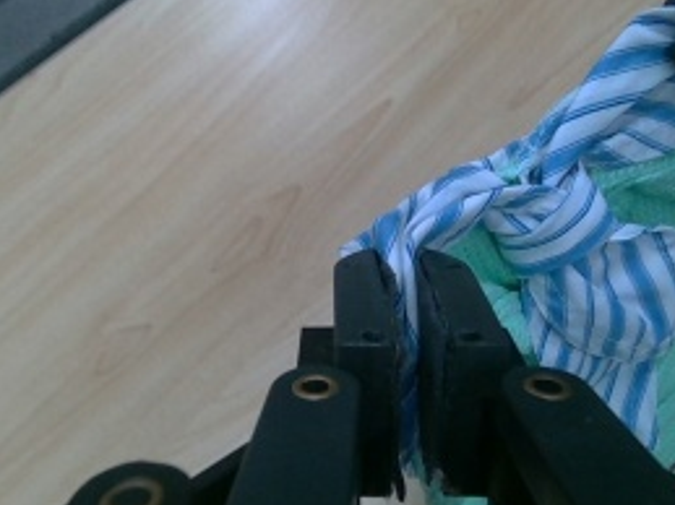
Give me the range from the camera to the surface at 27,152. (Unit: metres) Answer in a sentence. Seen from the camera, the surface at 27,152 lies at a depth of 0.316m.
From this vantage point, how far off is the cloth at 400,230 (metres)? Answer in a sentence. Seen from the camera, the cloth at 400,230 lies at a depth of 0.095m.
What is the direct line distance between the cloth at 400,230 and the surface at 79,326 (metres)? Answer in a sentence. The Euclidean distance from the cloth at 400,230 to the surface at 79,326 measures 0.219m.
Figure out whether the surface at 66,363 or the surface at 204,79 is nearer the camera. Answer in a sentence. Of the surface at 204,79 and the surface at 66,363, the shallower in depth is the surface at 66,363.
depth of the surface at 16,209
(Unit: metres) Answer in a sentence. The estimated depth of the surface at 16,209 from the camera is 0.299m.
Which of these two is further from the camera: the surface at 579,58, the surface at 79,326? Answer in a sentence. Given the surface at 579,58 and the surface at 79,326, the farther one from the lens is the surface at 579,58.
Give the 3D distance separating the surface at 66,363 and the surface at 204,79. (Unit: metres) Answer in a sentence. The real-world distance between the surface at 66,363 and the surface at 204,79 is approximately 0.173m.
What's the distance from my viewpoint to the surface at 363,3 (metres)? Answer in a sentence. The distance from the camera to the surface at 363,3 is 0.342m.
